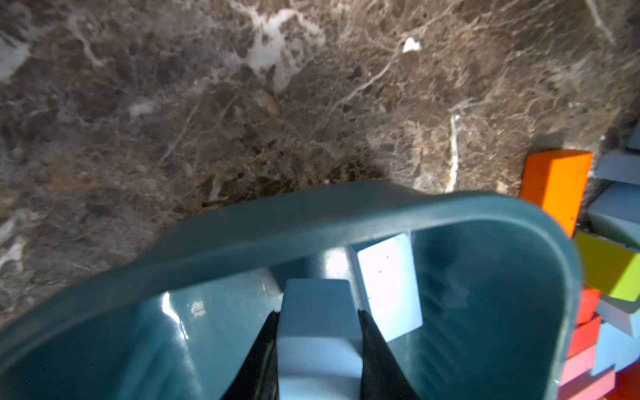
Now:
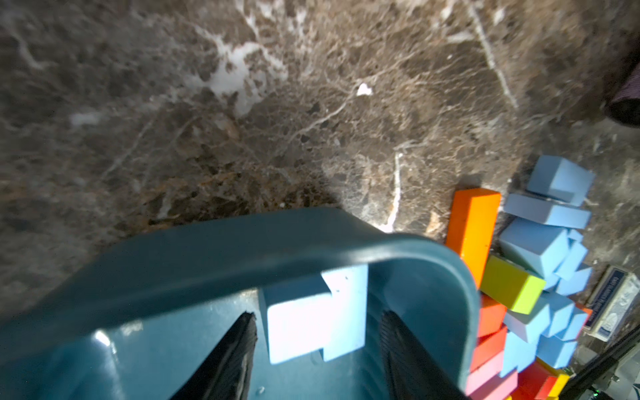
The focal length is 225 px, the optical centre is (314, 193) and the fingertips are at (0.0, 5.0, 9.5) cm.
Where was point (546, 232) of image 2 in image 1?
out of view
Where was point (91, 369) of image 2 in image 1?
[165, 339]
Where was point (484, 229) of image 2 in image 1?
[569, 198]
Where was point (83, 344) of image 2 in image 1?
[158, 315]
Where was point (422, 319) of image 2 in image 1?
[493, 302]
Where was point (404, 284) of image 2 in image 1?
[471, 261]
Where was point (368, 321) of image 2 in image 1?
[424, 303]
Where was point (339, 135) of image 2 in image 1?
[385, 101]
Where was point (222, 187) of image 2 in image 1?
[266, 167]
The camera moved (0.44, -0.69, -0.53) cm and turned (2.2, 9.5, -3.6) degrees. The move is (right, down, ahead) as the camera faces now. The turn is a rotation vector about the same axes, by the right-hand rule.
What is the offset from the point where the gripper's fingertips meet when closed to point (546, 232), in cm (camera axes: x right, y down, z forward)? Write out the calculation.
Same point in image 1: out of view, so can't triangulate
Depth by eye ≈ 17.6 cm
Right of the camera ≈ 18.2 cm
Down from the camera ≈ 2.8 cm
Offset = (right, down, depth) - fingertips = (18.2, 2.8, 17.6) - (0.0, 5.0, 9.5) = (18.2, -2.2, 8.1) cm
Is that point where the fingertips would close? no
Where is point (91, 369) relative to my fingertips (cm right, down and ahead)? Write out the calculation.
Same point in image 1: (165, 339)
Lens distortion: small
Corrected for the turn = (165, 339) rotated by (-2.2, -9.5, 3.6) degrees = (87, 362)
Shift in y = 362 - 369 = -7 px, too small to triangulate
Depth by eye ≈ 9.8 cm
Right of the camera ≈ -9.8 cm
Down from the camera ≈ 7.2 cm
Offset = (right, down, depth) - fingertips = (-9.8, 7.2, 9.8) - (0.0, 5.0, 9.5) = (-9.8, 2.2, 0.3) cm
Is that point where the fingertips would close? no
